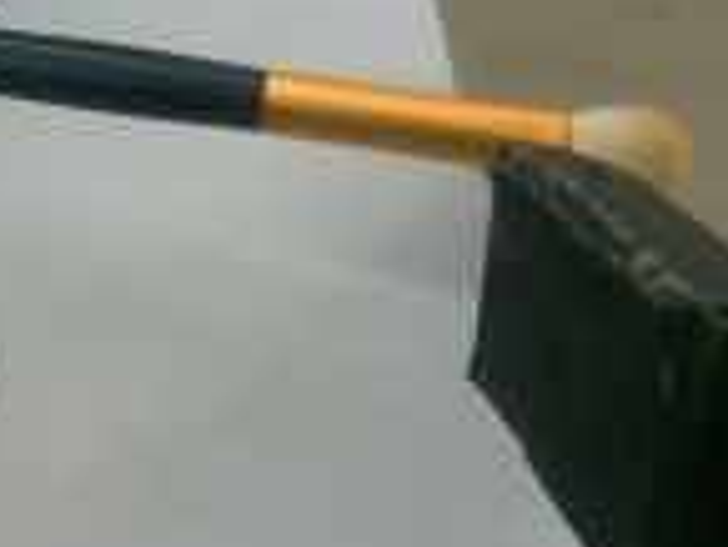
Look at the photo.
How far away does the spot at pixel (650, 67) sit from the point where this was shot? Use mm.
240 mm
What is the depth value of the spot at pixel (253, 82)? Use mm.
125 mm
Give me the depth of the spot at pixel (313, 444). Use mm.
262 mm
Next: the spot at pixel (725, 92) or the spot at pixel (37, 308), which is closer to the camera?
The spot at pixel (725, 92)
distance camera the spot at pixel (650, 474)
Use mm.
86 mm
